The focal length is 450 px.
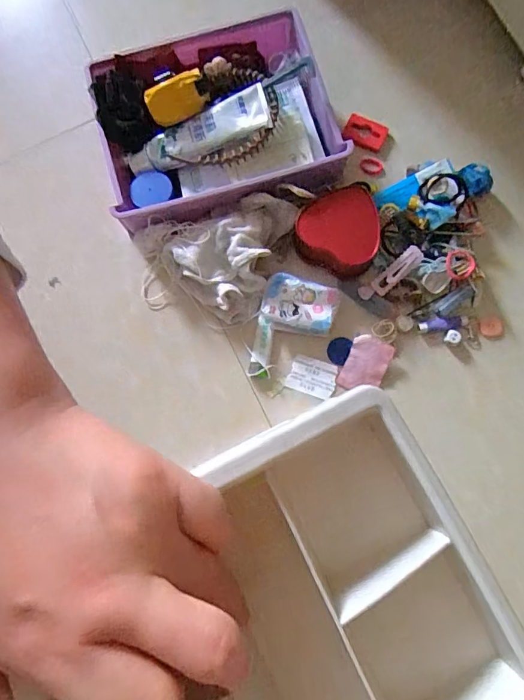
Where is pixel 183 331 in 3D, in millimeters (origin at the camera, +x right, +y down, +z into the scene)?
(-91, -22, 521)

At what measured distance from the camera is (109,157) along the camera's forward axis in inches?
21.21

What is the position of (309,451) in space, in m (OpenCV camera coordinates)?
(0.025, 0.054, 0.242)

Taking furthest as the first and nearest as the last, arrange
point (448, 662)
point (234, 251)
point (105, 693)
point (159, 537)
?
point (234, 251) → point (448, 662) → point (159, 537) → point (105, 693)

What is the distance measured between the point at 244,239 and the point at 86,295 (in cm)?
20.8

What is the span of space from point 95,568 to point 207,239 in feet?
1.277

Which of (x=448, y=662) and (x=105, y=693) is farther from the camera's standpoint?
(x=448, y=662)

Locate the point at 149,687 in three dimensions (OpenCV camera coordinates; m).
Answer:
(-0.035, 0.106, 0.141)

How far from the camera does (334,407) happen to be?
0.213 m

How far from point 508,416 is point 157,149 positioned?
48.7cm

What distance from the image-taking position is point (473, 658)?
235mm

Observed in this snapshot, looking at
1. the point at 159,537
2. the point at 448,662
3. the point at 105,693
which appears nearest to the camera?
the point at 105,693

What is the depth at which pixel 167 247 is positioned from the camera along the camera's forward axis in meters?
0.496

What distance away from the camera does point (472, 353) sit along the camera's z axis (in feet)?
1.658

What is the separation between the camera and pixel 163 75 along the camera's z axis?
46.5 cm

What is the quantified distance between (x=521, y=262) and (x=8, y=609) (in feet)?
1.848

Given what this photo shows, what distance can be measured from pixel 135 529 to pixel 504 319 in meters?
0.488

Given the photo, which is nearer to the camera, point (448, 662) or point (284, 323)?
point (448, 662)

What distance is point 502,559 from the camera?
46.5 cm

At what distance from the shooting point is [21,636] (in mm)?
143

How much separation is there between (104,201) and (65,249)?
0.075m

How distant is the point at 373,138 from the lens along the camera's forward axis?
54.3cm
